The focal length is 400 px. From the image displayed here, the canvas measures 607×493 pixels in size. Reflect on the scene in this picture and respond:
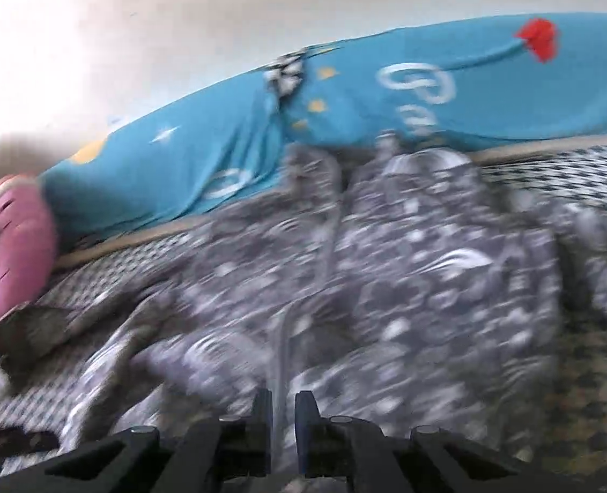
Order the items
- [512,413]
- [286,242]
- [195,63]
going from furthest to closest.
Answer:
1. [195,63]
2. [286,242]
3. [512,413]

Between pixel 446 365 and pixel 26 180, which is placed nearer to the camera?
pixel 446 365

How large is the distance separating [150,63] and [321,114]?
1.032 ft

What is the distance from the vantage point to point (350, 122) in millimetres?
481

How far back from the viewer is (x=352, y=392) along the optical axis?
0.228 metres

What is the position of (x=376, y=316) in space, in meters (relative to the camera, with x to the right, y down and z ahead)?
(0.054, 0.051, 0.290)

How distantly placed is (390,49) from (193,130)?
28.7cm

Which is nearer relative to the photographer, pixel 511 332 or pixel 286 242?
pixel 511 332

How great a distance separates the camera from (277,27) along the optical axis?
520 millimetres

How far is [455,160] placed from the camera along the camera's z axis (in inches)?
14.71

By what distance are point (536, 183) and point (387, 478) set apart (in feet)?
1.298

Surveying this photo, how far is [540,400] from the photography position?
0.189m

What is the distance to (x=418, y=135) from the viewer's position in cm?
46.4

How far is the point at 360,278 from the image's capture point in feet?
1.091

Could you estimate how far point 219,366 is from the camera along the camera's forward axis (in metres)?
0.276

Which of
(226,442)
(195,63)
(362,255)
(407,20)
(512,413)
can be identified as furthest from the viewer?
(195,63)

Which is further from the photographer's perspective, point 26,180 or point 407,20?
point 26,180

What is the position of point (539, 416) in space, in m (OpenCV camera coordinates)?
(0.134, 0.089, 0.181)

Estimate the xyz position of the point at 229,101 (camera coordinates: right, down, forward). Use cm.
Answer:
(-9.8, -20.0, 51.7)

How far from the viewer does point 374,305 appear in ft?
0.988

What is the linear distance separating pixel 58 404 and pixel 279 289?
0.884 ft

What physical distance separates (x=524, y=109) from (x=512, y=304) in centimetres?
30.6

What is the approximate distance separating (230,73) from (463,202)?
0.409m
